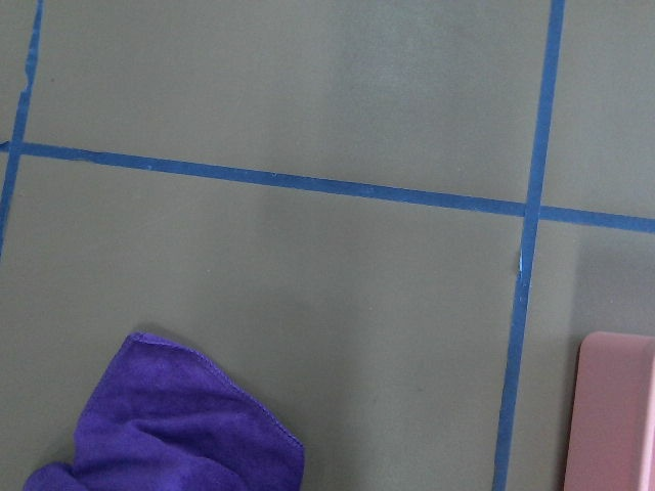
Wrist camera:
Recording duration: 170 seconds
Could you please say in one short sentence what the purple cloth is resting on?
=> The purple cloth is resting on a flat grey surface.
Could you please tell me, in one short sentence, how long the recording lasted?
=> The recording lasted 170 seconds.
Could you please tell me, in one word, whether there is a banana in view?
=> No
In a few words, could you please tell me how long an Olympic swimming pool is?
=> 50 metres long
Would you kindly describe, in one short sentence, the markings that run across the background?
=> Blue lines cross each other to form a grid.
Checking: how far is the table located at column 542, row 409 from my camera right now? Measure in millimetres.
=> 333 millimeters
